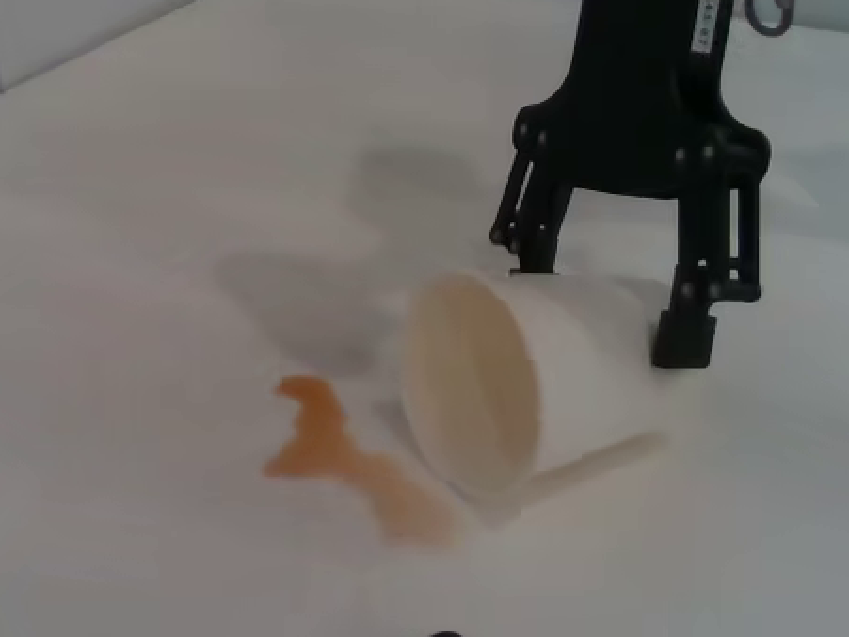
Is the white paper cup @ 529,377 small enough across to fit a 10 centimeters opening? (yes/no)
yes
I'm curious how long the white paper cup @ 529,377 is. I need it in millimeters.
roughly 88 millimeters
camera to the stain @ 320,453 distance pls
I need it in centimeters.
roughly 39.2 centimeters
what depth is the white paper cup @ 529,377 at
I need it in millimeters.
roughly 355 millimeters
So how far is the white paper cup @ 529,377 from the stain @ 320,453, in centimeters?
roughly 7.9 centimeters
